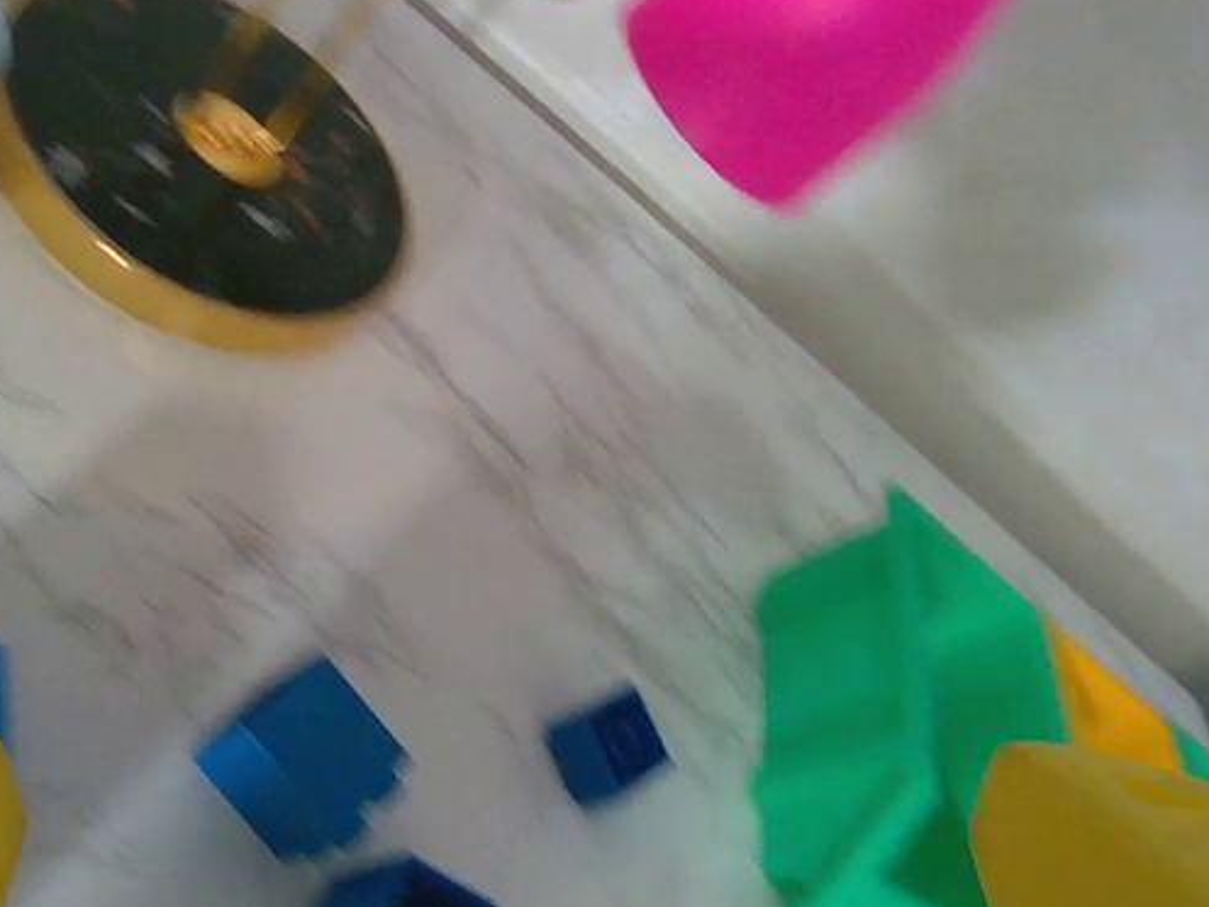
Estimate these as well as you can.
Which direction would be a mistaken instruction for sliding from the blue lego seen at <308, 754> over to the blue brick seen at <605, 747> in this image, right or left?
left
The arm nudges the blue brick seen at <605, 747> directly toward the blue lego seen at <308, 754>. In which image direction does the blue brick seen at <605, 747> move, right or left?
left
